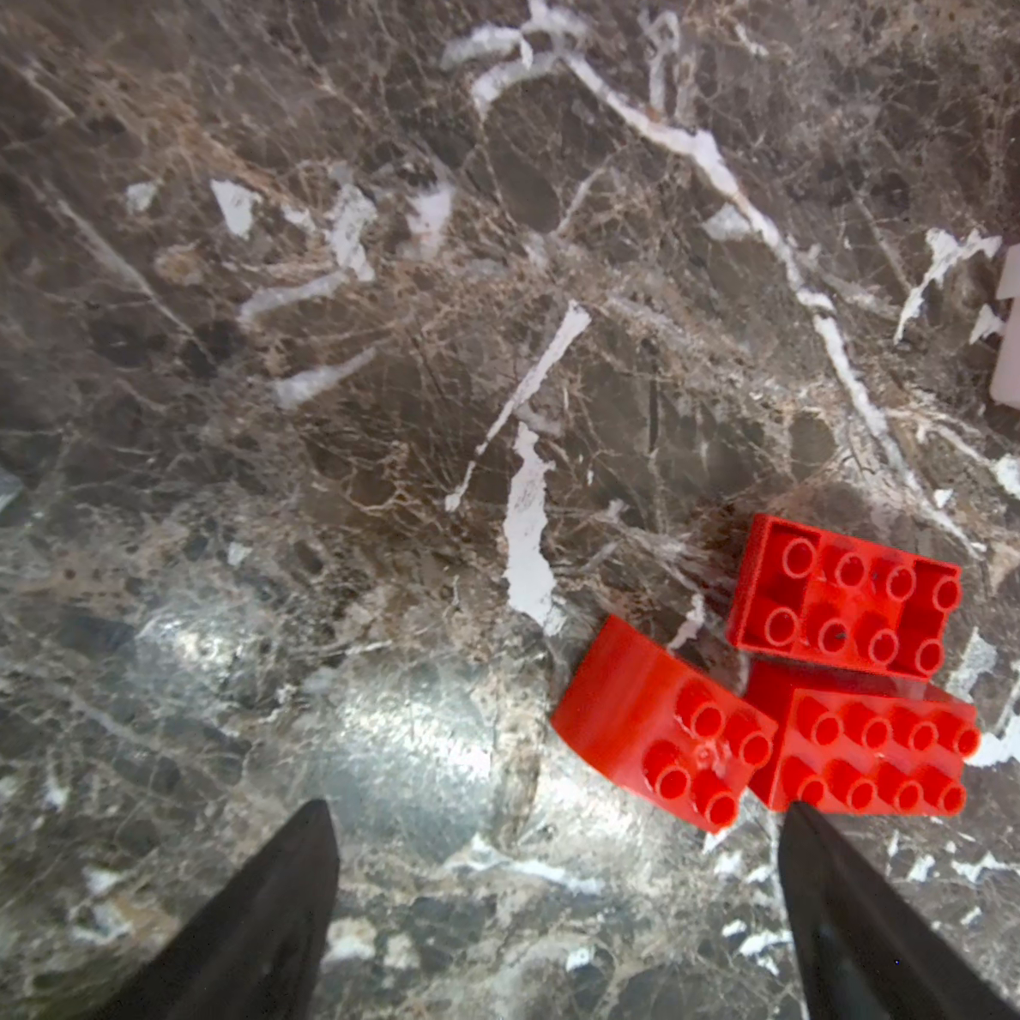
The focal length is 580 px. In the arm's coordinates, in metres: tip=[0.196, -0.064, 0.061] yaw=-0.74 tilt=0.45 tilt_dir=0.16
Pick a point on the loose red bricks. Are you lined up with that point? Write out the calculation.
Loose red bricks: at (802, 694)
Where the gripper would land: (494, 691)
Offset right in the image ≈ 0.077 m
Offset up in the image ≈ -0.003 m
Image right, in the arm's axes = (cos(yaw), sin(yaw)) = (cos(-0.74), sin(-0.74)) = (0.738, -0.674)
Image up, in the arm's axes = (-sin(yaw), cos(yaw)) = (0.674, 0.738)
Move = offset right × image right + offset up × image up = 0.077 × (0.738, -0.674) + (-0.003) × (0.674, 0.738) = (0.055, -0.054) m
Goal = tip + move = (0.196, -0.064) + (0.055, -0.054) = (0.251, -0.118) m
Distance to move = √(0.055² + (-0.054)²) = 0.077 m
Lined up (within 0.02 m)? 0.077 ≥ 0.02, so no
